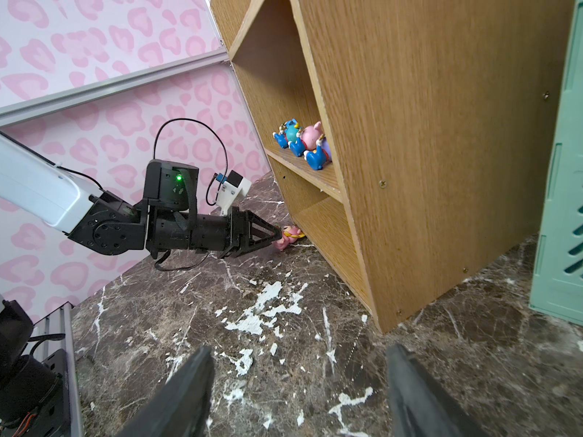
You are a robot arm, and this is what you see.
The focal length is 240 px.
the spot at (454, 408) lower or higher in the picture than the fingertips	Lower.
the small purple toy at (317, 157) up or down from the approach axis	Up.
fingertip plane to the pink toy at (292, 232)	363 millimetres.
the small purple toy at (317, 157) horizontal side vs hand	Right.
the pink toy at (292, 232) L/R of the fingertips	Left.
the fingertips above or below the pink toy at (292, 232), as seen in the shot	Below.
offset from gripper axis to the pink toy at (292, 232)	Left by 16 millimetres; down by 152 millimetres.
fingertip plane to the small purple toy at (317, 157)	193 millimetres.
